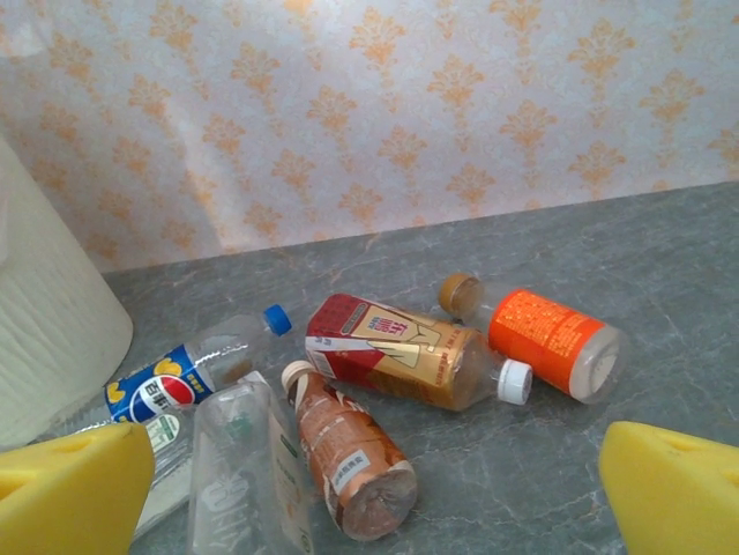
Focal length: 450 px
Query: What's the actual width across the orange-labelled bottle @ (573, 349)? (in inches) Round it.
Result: 2
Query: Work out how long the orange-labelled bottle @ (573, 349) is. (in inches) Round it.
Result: 6
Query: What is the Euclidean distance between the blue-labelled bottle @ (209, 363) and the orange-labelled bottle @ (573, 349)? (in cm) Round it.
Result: 30
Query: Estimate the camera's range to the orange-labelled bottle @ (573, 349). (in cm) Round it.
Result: 30
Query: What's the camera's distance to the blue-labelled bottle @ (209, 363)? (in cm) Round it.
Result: 41
